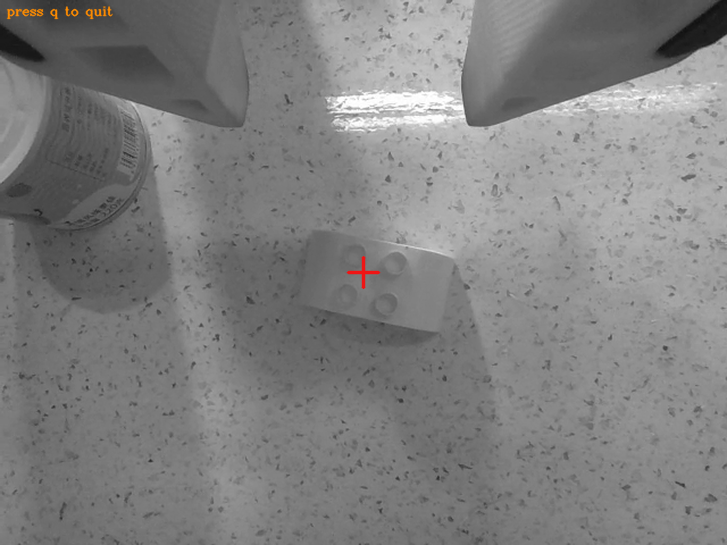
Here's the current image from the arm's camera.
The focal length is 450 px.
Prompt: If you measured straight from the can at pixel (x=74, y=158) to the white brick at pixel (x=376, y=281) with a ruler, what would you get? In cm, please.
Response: 12.5 centimetres

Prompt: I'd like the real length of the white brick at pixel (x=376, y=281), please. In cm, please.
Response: 6.1 centimetres

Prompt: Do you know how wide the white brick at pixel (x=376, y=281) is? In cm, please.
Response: 3.1 centimetres

